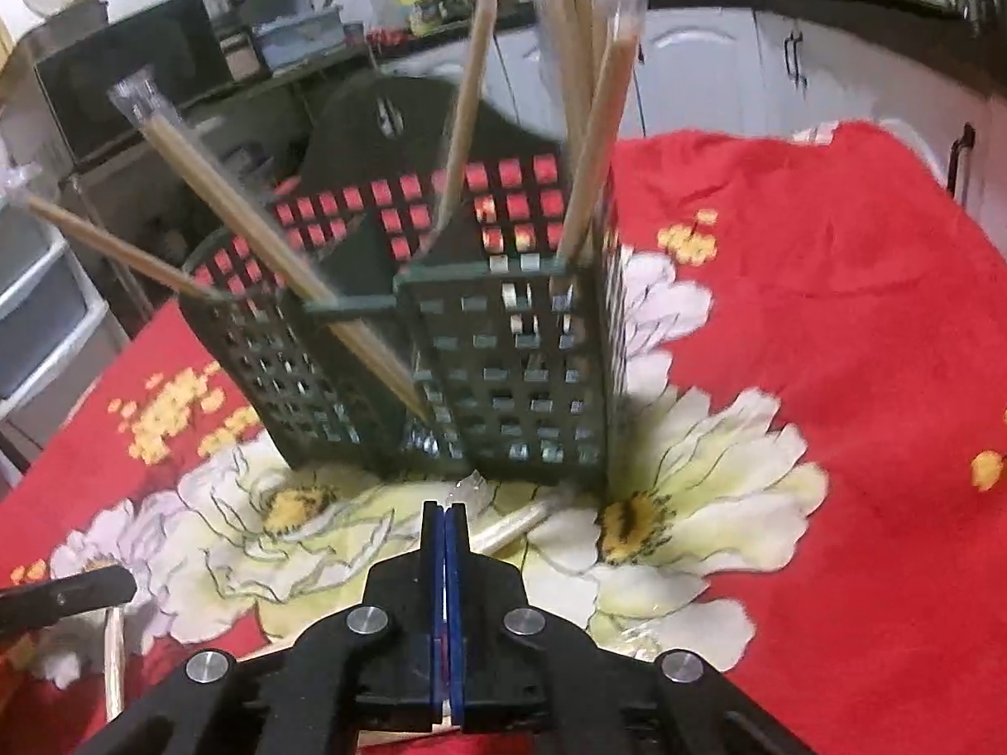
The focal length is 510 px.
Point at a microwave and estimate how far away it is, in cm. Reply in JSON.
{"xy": [63, 121], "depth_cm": 67.9}
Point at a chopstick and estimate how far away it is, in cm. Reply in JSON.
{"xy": [457, 151], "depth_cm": 17.8}
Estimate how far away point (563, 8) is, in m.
0.133
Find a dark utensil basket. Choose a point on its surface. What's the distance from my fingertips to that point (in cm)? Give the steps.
Where the fingertips would meet: at (446, 533), depth ≈ 12.9 cm
Dark utensil basket: at (509, 338), depth ≈ 15.7 cm
Ahead = object depth − fingertip depth = 15.7 − 12.9 = 2.8 cm
Right of the fingertips ≈ 2.0 cm
Down from the fingertips ≈ -5.4 cm
Distance = √(ahead² + right² + down²) = √(2.8² + 2.0² + (-5.4)²) = 6.4 cm
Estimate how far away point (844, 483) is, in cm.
14.8
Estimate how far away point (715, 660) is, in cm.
13.1
